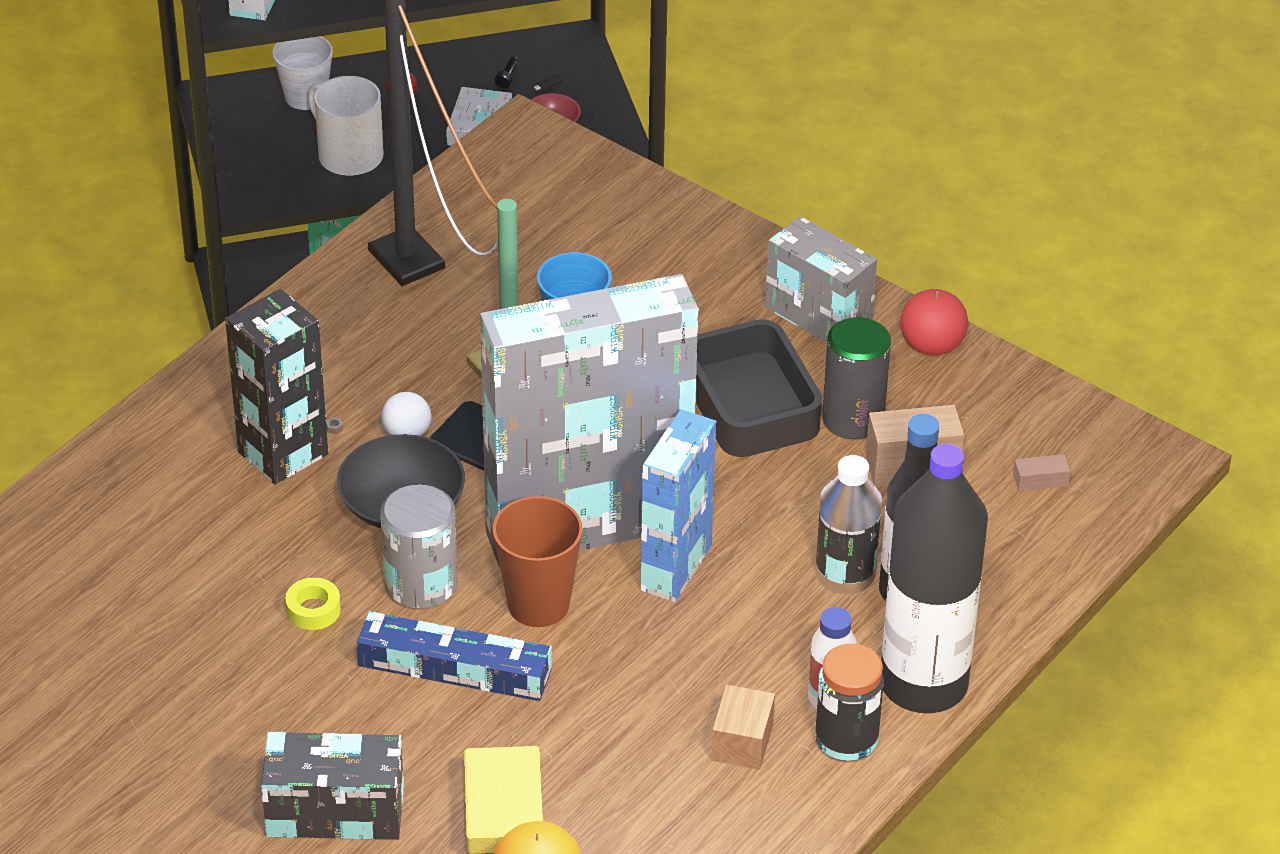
distance camera the can near column 855, row 375
360 centimetres
What's the 3D distance the can near column 855, row 375 to the bowl near column 396, row 471?
49 centimetres
please estimate depth for the bowl near column 396, row 471
361 centimetres
How much distance separates the camera from the box near column 454, row 656?
339 centimetres
Depth of point column 472, row 139 from the viewer?
402 centimetres
If I'm looking through this camera, how far away is point column 190, row 366?
374 centimetres
